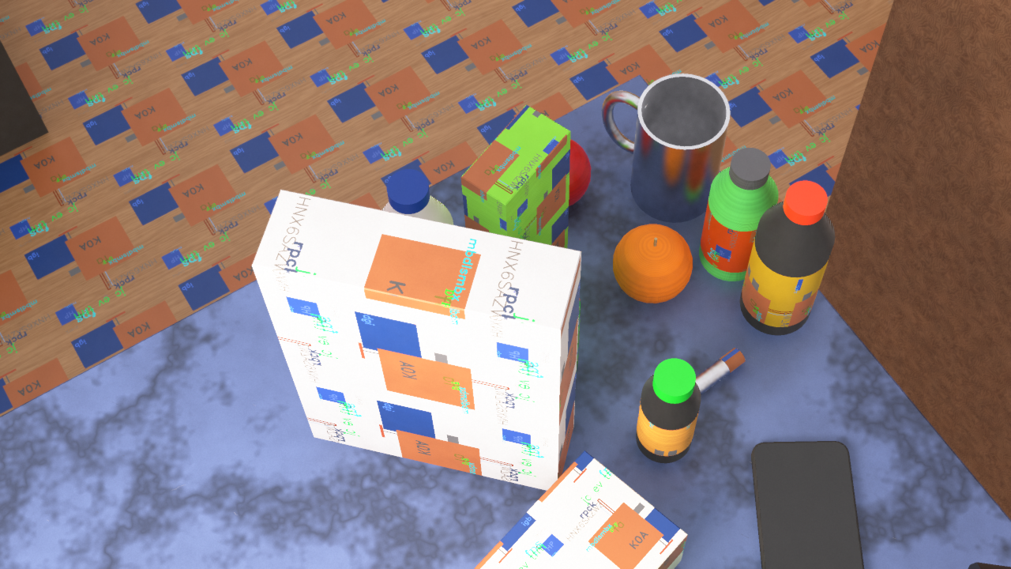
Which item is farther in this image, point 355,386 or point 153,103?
point 153,103

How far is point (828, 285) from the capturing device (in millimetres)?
1985

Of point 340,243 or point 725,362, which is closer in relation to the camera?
point 340,243

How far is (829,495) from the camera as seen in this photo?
1.115 meters

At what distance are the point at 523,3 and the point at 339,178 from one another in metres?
0.463

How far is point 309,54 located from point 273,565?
4.983ft

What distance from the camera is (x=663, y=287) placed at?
1.165 metres

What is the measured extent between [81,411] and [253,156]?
49.85 inches

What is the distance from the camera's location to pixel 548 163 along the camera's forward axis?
107.7 centimetres

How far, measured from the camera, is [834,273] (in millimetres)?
1949

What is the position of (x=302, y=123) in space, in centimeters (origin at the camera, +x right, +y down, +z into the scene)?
(-33.7, -26.6, 242.6)

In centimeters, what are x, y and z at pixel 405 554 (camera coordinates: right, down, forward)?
(-7.6, 20.4, 111.0)

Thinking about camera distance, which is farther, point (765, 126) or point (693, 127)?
point (765, 126)

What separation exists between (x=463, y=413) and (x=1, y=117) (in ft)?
5.102

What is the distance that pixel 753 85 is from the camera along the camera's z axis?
2441 mm

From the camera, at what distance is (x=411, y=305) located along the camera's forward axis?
2.969 ft

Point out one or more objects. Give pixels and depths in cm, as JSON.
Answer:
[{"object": "box", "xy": [426, 336], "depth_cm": 93.9}]

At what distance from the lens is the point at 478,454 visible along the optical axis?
110.0cm
